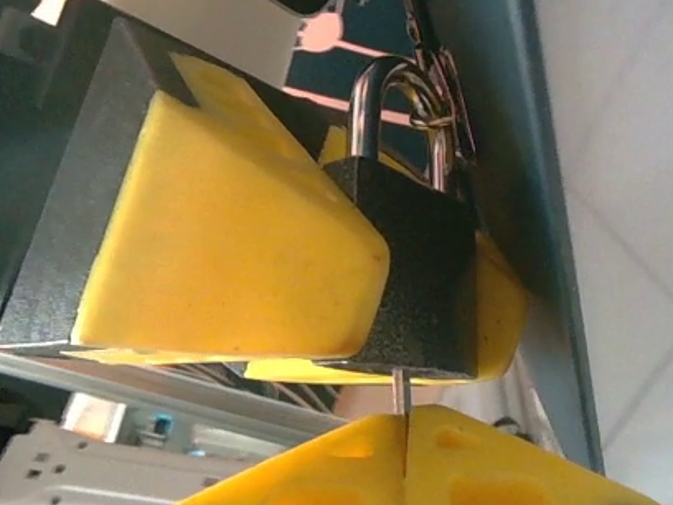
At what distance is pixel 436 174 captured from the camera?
104 millimetres

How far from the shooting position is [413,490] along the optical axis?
69 millimetres

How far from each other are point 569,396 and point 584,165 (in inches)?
1.76

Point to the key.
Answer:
(404, 393)

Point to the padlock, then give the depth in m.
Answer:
(413, 254), 0.091 m

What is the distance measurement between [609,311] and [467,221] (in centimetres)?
2.7

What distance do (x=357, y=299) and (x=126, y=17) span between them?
0.083 metres

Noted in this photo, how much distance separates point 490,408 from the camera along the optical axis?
0.558 m

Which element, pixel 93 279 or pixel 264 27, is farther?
pixel 264 27

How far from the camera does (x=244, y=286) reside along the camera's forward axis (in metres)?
0.082

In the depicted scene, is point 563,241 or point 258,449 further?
point 258,449

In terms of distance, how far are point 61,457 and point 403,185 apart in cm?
39.9

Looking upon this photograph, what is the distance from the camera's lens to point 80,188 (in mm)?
97

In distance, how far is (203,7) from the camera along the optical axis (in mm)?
149

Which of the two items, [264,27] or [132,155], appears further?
[264,27]

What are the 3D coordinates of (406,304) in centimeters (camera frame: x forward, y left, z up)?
(8.9, -1.0, -0.7)

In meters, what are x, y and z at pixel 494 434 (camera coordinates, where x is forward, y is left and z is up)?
(0.080, -0.019, -0.022)

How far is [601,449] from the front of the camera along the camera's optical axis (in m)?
0.103

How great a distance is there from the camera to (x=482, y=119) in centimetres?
8.8
